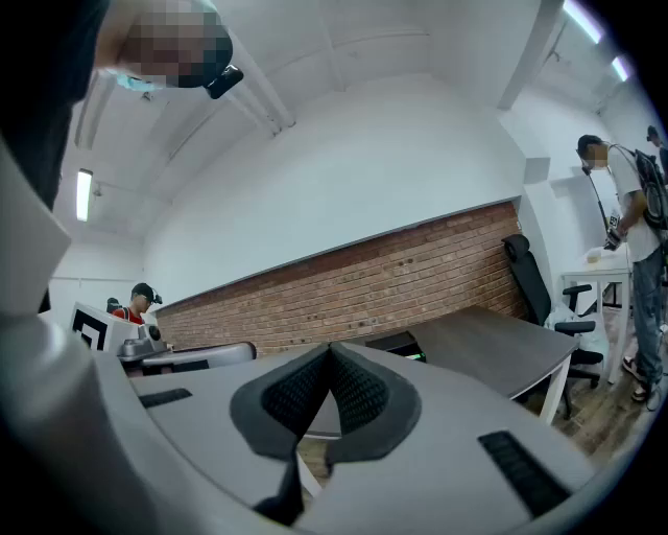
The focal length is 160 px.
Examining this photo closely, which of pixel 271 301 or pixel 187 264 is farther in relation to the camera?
pixel 187 264

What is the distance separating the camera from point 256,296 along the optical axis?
4.513 ft

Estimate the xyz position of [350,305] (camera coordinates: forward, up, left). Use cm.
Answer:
(114.3, -31.0, -13.0)

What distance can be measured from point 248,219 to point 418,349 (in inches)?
60.47

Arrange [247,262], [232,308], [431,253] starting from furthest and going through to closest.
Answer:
[232,308] → [247,262] → [431,253]

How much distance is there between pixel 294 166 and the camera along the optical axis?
120.7cm

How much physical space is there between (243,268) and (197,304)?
114.5 centimetres

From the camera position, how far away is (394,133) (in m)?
0.999

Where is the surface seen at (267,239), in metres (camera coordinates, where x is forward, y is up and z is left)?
(1.217, 0.196, 0.527)

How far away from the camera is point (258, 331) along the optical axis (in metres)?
1.347

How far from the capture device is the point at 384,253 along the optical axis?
3.626 feet

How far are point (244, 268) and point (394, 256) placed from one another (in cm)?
122.0

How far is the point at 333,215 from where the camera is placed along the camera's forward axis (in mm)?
1082

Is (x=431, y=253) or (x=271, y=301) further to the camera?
(x=271, y=301)

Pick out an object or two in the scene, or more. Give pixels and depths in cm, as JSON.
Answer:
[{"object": "container", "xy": [391, 343], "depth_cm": 70.9}]

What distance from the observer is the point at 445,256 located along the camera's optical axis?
3.225ft

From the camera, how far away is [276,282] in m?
1.325

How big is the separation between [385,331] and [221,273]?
1537 millimetres
